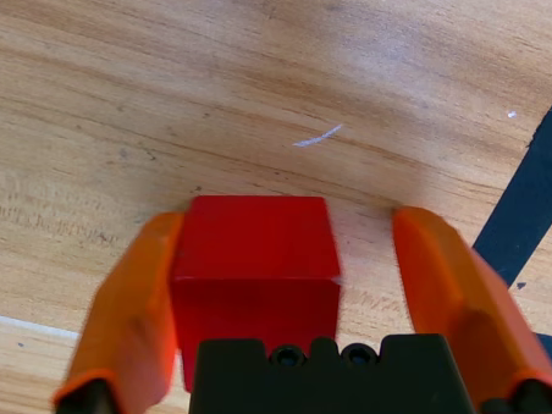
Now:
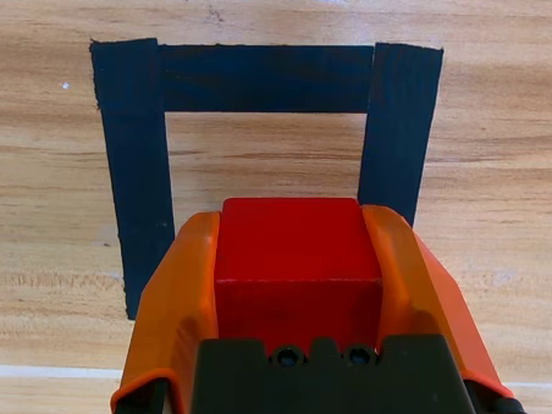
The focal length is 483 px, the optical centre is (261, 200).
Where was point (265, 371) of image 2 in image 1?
on the gripper
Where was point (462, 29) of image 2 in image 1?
out of view
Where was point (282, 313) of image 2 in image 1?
moved
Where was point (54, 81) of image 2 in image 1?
[503, 106]
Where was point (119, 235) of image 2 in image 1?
hidden
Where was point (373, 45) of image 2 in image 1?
out of view
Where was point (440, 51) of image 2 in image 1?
out of view
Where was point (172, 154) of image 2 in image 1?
out of view
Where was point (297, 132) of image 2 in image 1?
out of view
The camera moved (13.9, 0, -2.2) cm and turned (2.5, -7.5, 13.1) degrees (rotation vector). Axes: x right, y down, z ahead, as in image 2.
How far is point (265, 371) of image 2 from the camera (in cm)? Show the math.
Same point in image 1: it moves with the camera, so can't triangulate
Depth by eye ≈ 7.3 cm
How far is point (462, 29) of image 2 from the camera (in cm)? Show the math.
Same point in image 1: out of view, so can't triangulate
Depth by eye ≈ 13.5 cm
